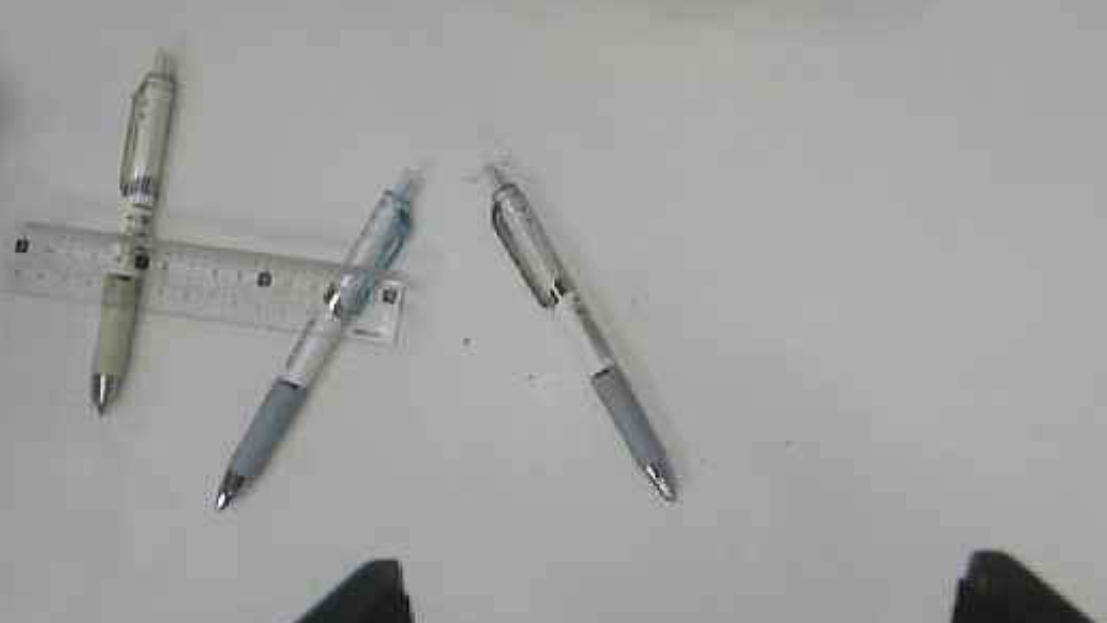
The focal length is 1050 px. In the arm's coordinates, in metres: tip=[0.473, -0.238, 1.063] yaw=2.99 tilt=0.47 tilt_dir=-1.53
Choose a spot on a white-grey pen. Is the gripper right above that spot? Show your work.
White-grey pen: pixel (579, 328)
Where the gripper would land: (733, 461)
Gap right in the image ≈ -0.059 m
Gap up in the image ≈ 0.051 m
Image right, in the arm's axes = (cos(yaw), sin(yaw)) = (cos(2.99), sin(2.99)) = (-0.989, 0.151)
Image up, in the arm's axes = (-sin(yaw), cos(yaw)) = (-0.151, -0.989)
Move = gap right * image right + gap up * image up = -0.059 * (-0.989, 0.151) + 0.051 * (-0.151, -0.989) = (0.051, -0.059) m
Goal = tip + move = (0.473, -0.238) + (0.051, -0.059) = (0.524, -0.297) m
Length of the move = sqrt(0.051^2 + (-0.059)^2) = 0.078 m
Lined up (within 0.02 m)? 0.078 >= 0.02, so no
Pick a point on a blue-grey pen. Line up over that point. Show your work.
Blue-grey pen: pixel (315, 343)
Where the gripper would land: (733, 461)
Gap right in the image ≈ -0.162 m
Gap up in the image ≈ 0.046 m
Image right, in the arm's axes = (cos(yaw), sin(yaw)) = (cos(2.99), sin(2.99)) = (-0.989, 0.151)
Image up, in the arm's axes = (-sin(yaw), cos(yaw)) = (-0.151, -0.989)
Move = gap right * image right + gap up * image up = -0.162 * (-0.989, 0.151) + 0.046 * (-0.151, -0.989) = (0.153, -0.070) m
Goal = tip + move = (0.473, -0.238) + (0.153, -0.070) = (0.626, -0.308) m
Length of the move = sqrt(0.153^2 + (-0.070)^2) = 0.168 m
Lined up before moving (within 0.02 m)? 0.168 >= 0.02, so no
